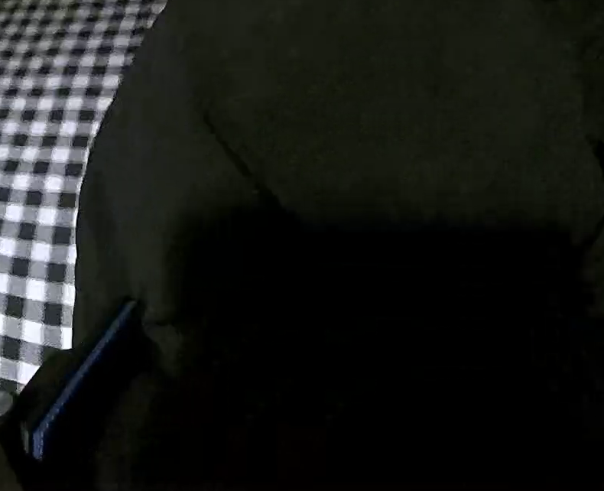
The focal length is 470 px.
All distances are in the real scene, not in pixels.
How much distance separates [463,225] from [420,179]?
0.016m

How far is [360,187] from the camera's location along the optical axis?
0.111m

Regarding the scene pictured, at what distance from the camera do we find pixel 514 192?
10.8 cm

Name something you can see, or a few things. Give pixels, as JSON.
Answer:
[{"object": "large dark green garment", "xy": [351, 37]}]

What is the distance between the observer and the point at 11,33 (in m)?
0.234

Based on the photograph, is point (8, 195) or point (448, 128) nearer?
point (448, 128)

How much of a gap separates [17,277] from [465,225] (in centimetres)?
17.8

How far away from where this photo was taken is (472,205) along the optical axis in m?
0.109

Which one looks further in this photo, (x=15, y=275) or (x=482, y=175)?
(x=15, y=275)

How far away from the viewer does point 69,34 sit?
233 millimetres

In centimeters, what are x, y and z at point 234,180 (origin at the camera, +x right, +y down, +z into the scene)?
(-1.7, -1.6, 11.4)

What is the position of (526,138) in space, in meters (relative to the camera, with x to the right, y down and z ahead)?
(0.056, -0.026, 0.107)

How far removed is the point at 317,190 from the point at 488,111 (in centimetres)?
4.7

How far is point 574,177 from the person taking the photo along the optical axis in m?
0.107

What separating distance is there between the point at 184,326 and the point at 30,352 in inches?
3.91

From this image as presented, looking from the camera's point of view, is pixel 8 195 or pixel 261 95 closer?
pixel 261 95

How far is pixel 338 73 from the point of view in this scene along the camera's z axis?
111 mm

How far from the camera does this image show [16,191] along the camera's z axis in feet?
0.633
